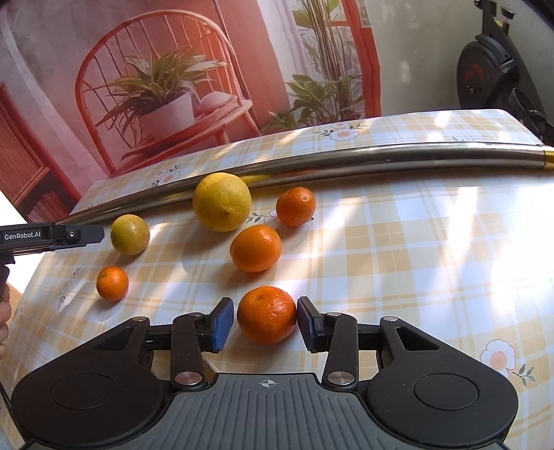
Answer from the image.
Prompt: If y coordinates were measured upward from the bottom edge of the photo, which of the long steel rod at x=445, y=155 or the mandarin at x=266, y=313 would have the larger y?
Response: the long steel rod

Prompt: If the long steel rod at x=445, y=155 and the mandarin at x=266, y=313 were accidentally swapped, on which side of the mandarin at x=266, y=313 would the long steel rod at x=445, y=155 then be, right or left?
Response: left

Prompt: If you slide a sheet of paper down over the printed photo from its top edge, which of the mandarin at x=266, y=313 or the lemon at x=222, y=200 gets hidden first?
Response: the lemon

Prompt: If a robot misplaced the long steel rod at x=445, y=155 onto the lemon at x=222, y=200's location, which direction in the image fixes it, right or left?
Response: right

